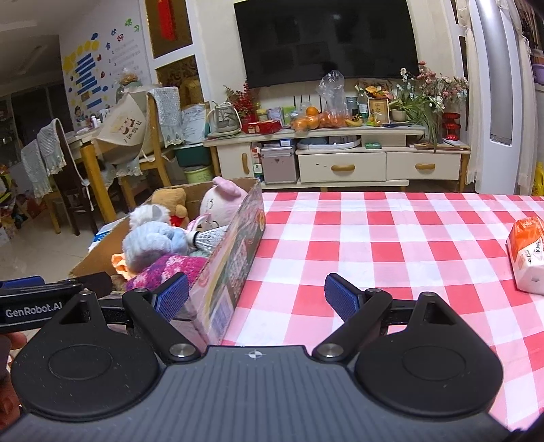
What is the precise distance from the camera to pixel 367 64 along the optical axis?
4.227 feet

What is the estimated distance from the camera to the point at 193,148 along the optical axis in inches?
66.65

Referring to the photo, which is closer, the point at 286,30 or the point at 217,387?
the point at 217,387

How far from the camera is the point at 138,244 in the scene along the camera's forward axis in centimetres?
25.0

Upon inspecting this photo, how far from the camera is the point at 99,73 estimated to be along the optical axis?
6.195 feet

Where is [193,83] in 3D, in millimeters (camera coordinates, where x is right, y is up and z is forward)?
(-471, 1053, 1729)

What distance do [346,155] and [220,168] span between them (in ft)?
2.722

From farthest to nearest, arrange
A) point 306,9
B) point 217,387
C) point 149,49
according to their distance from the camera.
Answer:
point 149,49, point 306,9, point 217,387

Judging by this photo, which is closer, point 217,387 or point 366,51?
point 217,387

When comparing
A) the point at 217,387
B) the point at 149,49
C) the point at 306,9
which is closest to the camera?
the point at 217,387

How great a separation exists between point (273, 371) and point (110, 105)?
2.666 meters

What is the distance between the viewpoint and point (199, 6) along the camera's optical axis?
4.618 feet

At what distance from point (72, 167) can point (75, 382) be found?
5.613 feet

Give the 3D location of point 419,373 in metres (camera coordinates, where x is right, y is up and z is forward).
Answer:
(0.039, -0.036, 0.042)

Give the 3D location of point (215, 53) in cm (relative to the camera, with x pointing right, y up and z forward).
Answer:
(-29.4, 122.4, 156.9)

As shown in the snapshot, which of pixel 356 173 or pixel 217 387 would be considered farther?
pixel 356 173

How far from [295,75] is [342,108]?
0.409 meters

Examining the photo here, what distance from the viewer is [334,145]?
1.428m

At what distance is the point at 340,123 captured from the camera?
4.467 ft

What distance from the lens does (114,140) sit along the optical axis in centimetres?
130.9

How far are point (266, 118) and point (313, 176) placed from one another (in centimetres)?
52.8

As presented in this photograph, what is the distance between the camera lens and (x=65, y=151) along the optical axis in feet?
3.961

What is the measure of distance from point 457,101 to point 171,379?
6.199ft
